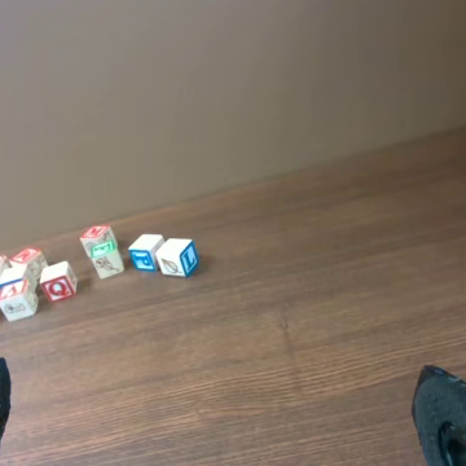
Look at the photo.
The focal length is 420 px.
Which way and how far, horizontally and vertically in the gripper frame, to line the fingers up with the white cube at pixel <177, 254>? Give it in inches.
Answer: left: 1.5 in and down: 5.2 in
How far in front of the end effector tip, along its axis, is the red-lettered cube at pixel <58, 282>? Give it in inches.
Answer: 12.7 in
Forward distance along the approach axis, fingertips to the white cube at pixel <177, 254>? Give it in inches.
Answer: 12.4 in
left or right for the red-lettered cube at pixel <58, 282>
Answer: left
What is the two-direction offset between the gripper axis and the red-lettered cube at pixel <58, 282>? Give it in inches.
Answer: left: 6.7 in and down: 6.8 in
